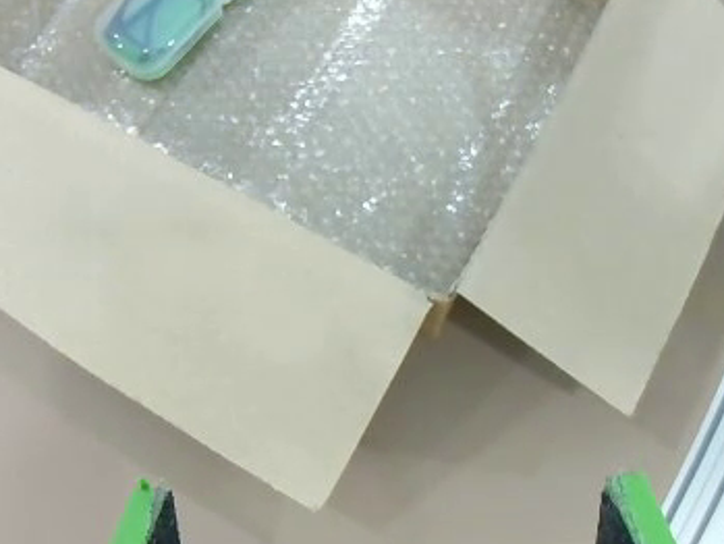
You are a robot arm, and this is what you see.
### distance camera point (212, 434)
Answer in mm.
381 mm

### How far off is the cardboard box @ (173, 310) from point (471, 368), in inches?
6.8 in

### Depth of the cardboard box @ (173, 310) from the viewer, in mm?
374 mm

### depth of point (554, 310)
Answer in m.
0.345 m

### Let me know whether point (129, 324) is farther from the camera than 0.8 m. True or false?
false

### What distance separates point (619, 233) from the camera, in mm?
359 mm

